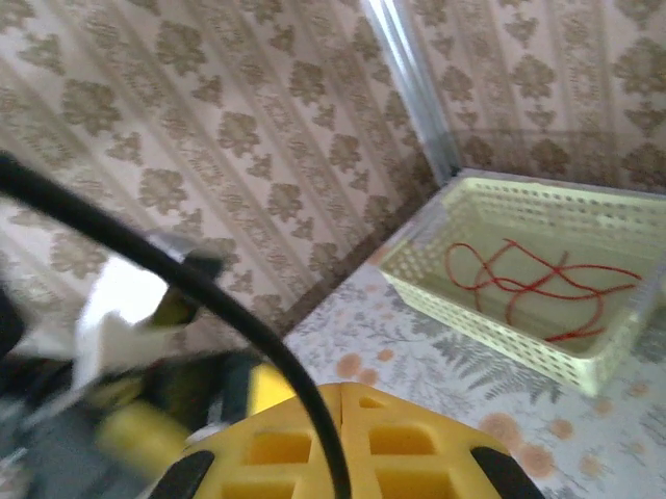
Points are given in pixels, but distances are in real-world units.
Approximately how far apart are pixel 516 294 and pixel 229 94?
48.5 cm

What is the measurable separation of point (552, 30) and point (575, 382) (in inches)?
16.90

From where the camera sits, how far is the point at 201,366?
0.716ft

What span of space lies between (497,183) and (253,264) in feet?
1.325

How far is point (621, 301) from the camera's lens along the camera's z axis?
434 millimetres

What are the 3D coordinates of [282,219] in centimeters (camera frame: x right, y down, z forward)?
(-9.1, -5.0, 69.5)

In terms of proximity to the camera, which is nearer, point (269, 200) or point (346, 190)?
point (269, 200)

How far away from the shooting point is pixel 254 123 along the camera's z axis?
0.625 meters

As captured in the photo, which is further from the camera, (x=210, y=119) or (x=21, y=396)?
(x=210, y=119)

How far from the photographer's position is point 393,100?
0.746 m

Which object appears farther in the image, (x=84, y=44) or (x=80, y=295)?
(x=80, y=295)

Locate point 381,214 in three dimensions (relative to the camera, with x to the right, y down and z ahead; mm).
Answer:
(89, -68, 803)

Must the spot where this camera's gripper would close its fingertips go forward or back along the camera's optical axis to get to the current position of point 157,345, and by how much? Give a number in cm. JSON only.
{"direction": "forward", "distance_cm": 11.6}

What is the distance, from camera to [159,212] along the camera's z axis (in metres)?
0.588

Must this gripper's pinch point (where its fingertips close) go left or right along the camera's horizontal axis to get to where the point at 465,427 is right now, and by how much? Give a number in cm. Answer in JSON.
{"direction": "right", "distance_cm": 2.1}

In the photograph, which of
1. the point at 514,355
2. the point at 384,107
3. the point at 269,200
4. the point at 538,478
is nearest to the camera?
the point at 538,478

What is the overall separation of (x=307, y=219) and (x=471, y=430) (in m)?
0.660

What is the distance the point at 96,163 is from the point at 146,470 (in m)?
0.510

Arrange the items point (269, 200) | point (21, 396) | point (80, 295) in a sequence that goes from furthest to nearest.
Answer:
1. point (269, 200)
2. point (80, 295)
3. point (21, 396)

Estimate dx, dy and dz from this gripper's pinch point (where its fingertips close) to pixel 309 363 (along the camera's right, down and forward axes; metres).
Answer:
(-0.040, 0.133, 0.507)

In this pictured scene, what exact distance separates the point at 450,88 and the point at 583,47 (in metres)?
0.241

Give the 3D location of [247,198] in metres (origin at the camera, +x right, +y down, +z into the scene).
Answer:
(-0.142, -0.082, 0.651)

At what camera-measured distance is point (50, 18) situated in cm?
46.8

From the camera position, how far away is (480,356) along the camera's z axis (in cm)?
47.6

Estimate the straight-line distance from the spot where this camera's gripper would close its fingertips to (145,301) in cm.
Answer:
12.1

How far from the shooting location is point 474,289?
1.797 ft

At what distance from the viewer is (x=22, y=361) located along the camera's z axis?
207 mm
